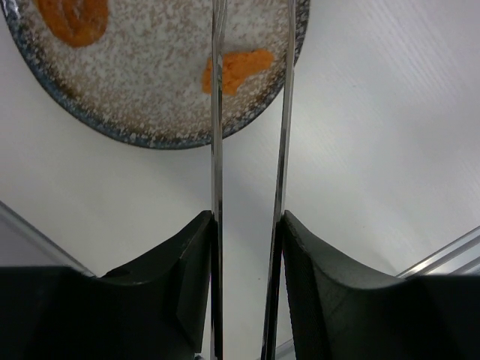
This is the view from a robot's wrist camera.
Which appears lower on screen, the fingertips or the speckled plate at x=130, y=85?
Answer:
In the camera image, the fingertips appear lower than the speckled plate at x=130, y=85.
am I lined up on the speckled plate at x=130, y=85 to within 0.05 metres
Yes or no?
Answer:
no
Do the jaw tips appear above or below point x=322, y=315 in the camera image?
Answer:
In the camera image, the jaw tips are above point x=322, y=315.
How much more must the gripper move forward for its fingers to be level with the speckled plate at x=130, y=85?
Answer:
About 7.2 inches along the axis.
